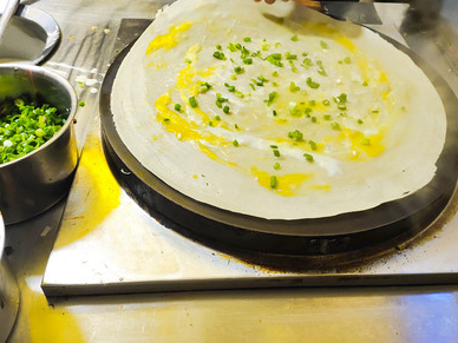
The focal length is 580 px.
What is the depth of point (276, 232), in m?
0.554
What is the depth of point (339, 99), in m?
0.730
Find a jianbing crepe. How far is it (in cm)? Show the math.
Location: (276, 110)
Opposite edges: (116, 77), (442, 143)
Apparent size = sqrt((442 - 116)^2 + (143 - 77)^2) = 333 px
True size: about 40.5 cm
Distance = focal length * true size / apparent size = 580 * 40.5 / 333 = 70.5 cm
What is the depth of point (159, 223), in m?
0.595
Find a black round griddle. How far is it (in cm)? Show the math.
Location: (294, 233)
Opposite edges: (135, 198), (446, 202)
Apparent size = sqrt((446 - 135)^2 + (202 - 198)^2) = 311 px
True size: about 31.1 cm
Distance = focal length * true size / apparent size = 580 * 31.1 / 311 = 58.0 cm
